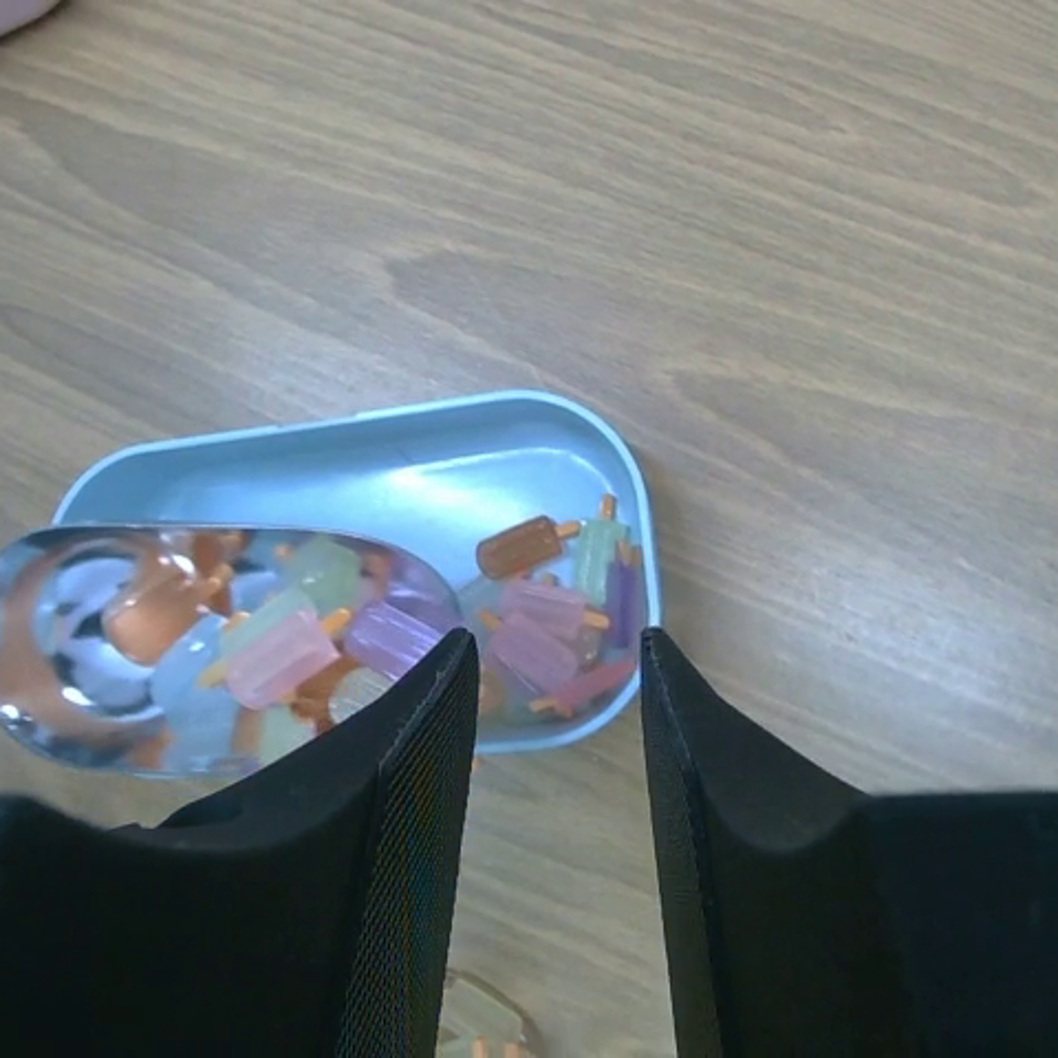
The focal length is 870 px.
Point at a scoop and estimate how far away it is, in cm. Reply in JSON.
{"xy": [102, 660], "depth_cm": 19.6}
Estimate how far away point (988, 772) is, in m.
0.27
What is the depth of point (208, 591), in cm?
19.6
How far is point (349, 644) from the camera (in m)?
0.19
